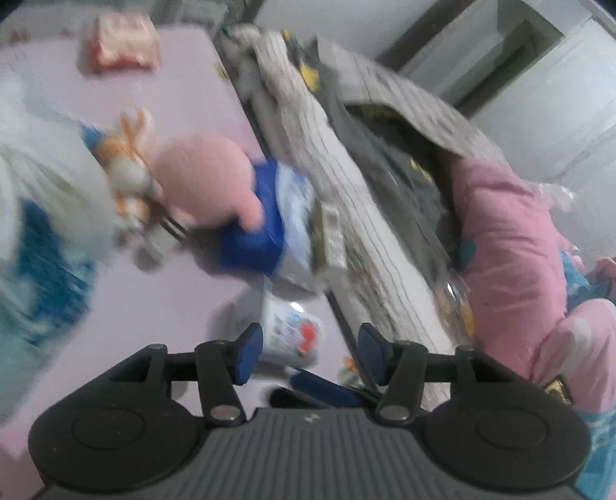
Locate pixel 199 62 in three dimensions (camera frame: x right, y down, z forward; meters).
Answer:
(-0.191, -0.339, 0.379)

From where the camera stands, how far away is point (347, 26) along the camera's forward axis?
142.1cm

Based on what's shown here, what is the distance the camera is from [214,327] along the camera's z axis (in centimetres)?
21.7

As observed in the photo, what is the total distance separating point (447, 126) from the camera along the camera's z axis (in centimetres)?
61.2

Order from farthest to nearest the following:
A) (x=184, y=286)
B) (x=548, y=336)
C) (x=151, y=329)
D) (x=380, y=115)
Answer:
(x=380, y=115) → (x=548, y=336) → (x=184, y=286) → (x=151, y=329)

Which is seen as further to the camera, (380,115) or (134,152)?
(380,115)

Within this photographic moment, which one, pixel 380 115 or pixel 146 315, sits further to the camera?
pixel 380 115

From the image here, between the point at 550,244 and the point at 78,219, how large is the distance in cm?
56.5

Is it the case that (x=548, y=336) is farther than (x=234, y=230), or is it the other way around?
(x=548, y=336)

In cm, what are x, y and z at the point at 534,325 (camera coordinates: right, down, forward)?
(29.7, 8.5, 29.0)

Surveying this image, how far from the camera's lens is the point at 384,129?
0.515 metres

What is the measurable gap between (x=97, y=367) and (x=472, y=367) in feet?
0.716

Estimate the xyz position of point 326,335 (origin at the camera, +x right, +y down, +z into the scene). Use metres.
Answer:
(0.015, 0.073, 0.273)

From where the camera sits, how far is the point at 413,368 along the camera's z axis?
0.276 feet

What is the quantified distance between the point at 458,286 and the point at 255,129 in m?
0.348

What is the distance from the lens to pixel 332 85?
16.58 inches

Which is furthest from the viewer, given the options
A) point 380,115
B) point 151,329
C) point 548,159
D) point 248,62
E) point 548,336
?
point 548,159

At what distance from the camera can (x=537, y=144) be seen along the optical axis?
1328 mm

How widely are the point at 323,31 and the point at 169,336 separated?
1967mm

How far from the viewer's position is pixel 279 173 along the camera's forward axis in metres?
0.267

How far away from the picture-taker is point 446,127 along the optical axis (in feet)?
1.973

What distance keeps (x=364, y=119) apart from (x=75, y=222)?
48.7 centimetres

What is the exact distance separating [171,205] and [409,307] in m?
0.255
